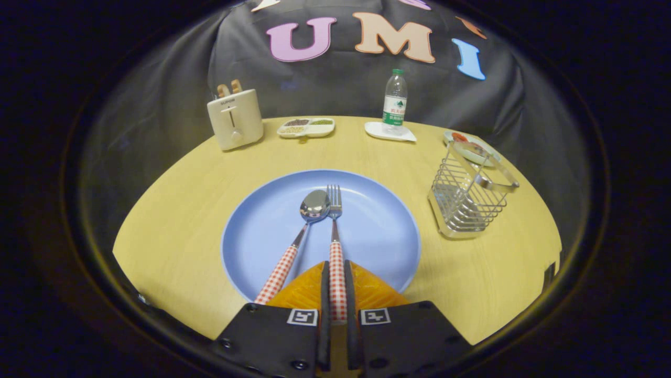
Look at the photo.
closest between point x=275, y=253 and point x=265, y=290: point x=265, y=290
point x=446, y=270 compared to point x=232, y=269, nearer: point x=232, y=269
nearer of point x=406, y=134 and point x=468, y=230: point x=468, y=230
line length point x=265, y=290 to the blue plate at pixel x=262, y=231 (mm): 97
